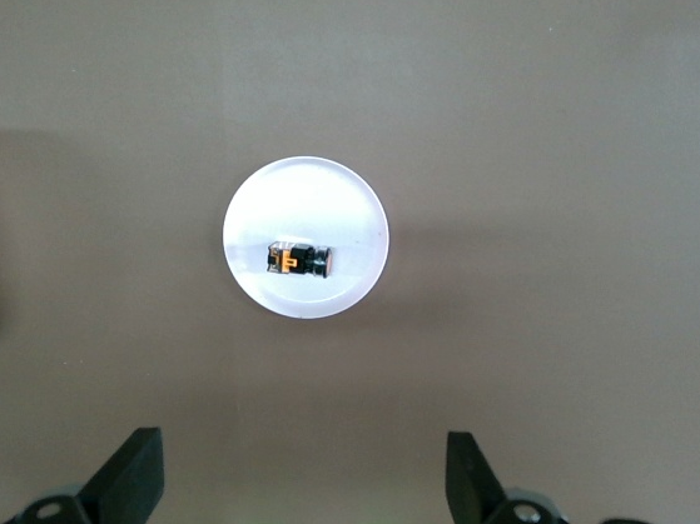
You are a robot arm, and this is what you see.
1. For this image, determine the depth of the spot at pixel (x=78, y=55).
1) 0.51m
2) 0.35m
1) 0.51m
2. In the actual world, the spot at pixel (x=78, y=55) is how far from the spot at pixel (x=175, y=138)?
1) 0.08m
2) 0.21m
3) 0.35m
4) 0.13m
4) 0.13m
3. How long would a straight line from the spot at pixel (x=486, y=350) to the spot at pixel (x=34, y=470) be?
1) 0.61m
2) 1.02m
1) 0.61m
